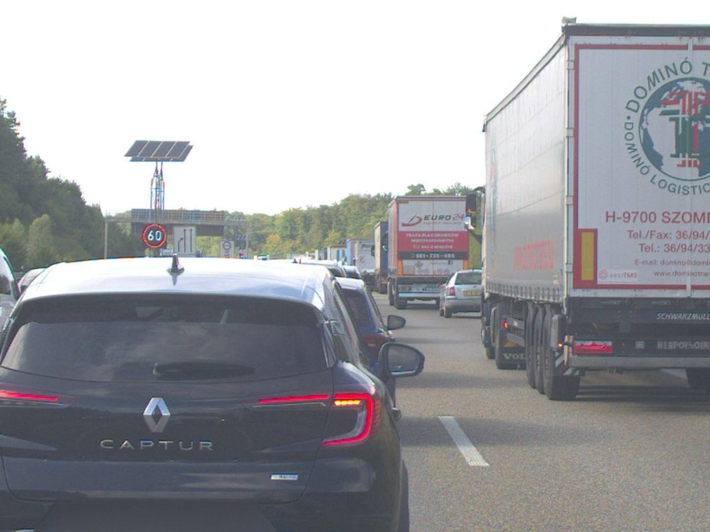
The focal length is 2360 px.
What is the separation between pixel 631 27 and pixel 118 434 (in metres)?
16.6

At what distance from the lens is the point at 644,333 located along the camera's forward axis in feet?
78.4

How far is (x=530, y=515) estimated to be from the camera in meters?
14.7

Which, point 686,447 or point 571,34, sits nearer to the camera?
point 686,447

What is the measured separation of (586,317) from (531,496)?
859 cm

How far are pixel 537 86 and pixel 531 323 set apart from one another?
4406 millimetres

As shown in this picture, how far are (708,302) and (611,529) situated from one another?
10.3m

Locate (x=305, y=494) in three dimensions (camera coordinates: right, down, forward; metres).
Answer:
(-0.17, 0.78, 8.04)

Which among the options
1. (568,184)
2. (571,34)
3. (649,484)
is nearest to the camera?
(649,484)

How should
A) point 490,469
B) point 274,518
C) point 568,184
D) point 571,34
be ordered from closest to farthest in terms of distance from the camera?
point 274,518 < point 490,469 < point 571,34 < point 568,184

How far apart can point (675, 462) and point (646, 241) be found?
18.5 feet

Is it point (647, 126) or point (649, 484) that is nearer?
point (649, 484)

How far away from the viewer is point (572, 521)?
1433cm

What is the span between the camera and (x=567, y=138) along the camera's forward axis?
26.5 m

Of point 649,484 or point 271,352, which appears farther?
point 649,484

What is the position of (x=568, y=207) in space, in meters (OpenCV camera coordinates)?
(2.39, -0.64, 26.42)

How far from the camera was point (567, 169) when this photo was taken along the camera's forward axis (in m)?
26.5

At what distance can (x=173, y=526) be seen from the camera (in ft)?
26.4

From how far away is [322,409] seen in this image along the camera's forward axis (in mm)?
8072

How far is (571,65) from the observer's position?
79.0 ft

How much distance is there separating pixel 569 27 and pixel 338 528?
1635cm

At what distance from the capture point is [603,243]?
23.9 metres

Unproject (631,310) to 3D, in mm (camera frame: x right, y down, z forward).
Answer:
(2822, 447, 24007)
